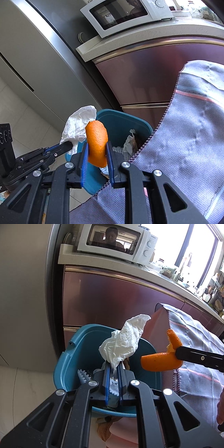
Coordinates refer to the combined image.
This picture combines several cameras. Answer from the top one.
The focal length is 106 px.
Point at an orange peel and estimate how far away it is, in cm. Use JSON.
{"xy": [97, 143], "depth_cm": 12.0}
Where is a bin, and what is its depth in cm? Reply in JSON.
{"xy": [120, 124], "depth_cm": 29.0}
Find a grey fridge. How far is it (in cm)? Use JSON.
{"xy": [26, 57], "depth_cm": 42.1}
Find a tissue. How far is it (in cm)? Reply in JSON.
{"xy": [78, 127], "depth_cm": 18.3}
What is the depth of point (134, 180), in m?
0.06
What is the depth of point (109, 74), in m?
0.48
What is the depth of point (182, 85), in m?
0.13
